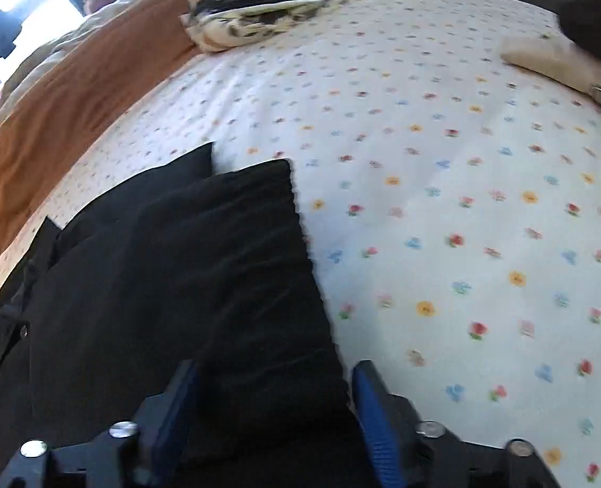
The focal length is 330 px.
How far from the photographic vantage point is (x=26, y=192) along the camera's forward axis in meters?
0.464

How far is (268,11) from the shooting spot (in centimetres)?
44.4

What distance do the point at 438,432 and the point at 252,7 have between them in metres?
0.594

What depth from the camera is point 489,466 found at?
0.189ft

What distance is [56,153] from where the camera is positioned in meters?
0.478

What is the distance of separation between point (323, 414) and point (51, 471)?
3.45 inches

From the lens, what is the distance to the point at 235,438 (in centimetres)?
10.0

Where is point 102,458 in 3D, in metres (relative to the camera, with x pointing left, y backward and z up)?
(0.045, -0.053, -0.047)

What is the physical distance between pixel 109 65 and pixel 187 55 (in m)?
0.154

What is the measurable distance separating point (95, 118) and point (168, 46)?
197 mm

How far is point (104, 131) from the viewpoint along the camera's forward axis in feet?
1.682

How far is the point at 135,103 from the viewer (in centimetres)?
52.5

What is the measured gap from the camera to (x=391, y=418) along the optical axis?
77mm

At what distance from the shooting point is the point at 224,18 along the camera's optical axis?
462 millimetres

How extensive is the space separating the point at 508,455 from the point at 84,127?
681 millimetres

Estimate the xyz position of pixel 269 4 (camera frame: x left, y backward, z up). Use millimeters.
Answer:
(42, -441, 400)

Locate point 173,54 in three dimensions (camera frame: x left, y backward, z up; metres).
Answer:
(0.235, -0.536, 0.380)
